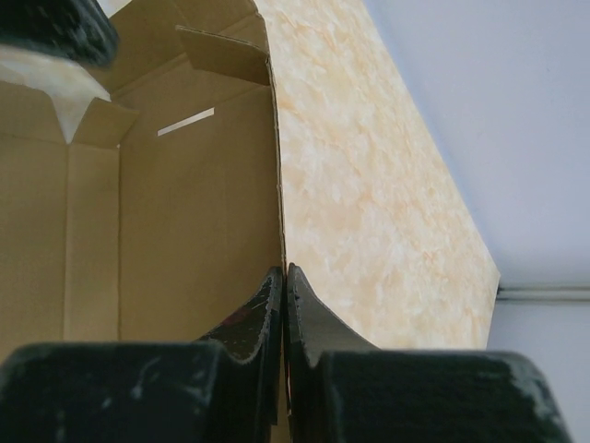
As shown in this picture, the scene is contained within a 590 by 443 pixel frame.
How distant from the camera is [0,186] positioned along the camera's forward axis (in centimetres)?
19.4

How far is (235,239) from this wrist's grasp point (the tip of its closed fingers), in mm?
40

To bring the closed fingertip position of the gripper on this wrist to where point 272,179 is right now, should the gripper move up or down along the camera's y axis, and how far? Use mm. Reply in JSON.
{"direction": "up", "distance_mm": 41}

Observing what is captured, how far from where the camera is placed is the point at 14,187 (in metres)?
0.198

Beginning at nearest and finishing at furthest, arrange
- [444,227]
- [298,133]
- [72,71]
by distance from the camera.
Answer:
1. [72,71]
2. [298,133]
3. [444,227]

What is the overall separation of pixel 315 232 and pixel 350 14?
0.978ft

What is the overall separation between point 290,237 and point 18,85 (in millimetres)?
223

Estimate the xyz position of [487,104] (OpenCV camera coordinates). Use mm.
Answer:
(277, -173, 516)

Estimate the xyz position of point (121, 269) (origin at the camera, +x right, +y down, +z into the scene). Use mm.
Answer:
(-111, 29, 230)

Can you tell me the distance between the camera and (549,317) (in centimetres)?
65.4

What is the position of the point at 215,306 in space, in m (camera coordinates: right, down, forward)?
(-0.039, 0.040, 0.178)

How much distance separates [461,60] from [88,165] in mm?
487

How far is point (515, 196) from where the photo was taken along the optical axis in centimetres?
59.2

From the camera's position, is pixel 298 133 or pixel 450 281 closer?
pixel 298 133

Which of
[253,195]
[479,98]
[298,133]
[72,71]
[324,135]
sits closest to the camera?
[253,195]

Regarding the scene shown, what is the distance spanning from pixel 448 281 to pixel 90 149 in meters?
0.500

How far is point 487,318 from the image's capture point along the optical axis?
63.1 cm

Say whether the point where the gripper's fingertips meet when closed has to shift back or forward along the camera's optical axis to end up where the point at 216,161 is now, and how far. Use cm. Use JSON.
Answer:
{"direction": "forward", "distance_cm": 3.9}

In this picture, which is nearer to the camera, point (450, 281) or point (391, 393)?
point (391, 393)

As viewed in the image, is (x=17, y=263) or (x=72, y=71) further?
(x=72, y=71)

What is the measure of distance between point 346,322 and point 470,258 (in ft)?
1.134

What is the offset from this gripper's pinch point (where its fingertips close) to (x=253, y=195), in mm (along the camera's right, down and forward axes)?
(-16, -34, 25)

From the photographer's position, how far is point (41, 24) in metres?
0.108

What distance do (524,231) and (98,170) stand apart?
66.4 cm

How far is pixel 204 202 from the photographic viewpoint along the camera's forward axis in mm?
191

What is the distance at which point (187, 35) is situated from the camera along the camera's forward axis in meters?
0.174

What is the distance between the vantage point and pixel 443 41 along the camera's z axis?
488 mm
